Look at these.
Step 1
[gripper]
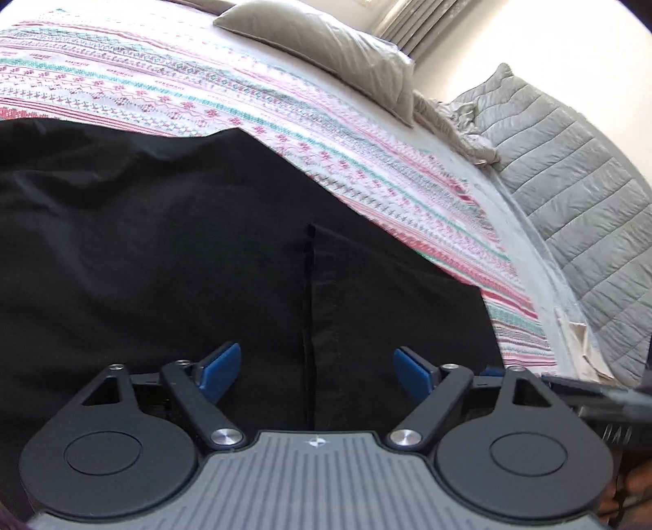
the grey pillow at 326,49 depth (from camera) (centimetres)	64.1
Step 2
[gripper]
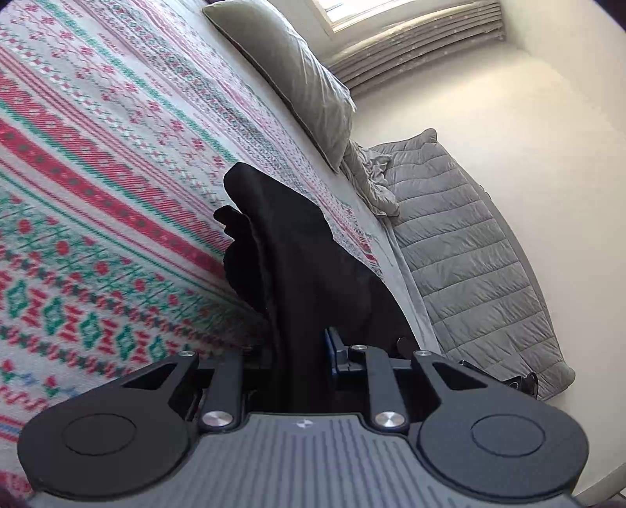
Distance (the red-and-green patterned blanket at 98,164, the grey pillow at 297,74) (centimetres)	71.9
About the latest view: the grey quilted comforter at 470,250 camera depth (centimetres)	125.5
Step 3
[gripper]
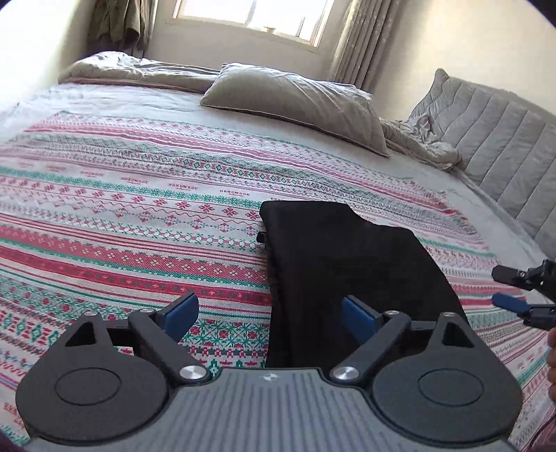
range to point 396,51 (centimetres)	178.9
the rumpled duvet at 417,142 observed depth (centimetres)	99.7
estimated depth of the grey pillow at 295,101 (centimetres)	72.0
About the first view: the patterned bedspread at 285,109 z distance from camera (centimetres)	37.9
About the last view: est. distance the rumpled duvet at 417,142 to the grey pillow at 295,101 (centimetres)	65.2
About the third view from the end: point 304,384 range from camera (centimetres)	15.7
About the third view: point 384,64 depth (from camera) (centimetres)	194.8
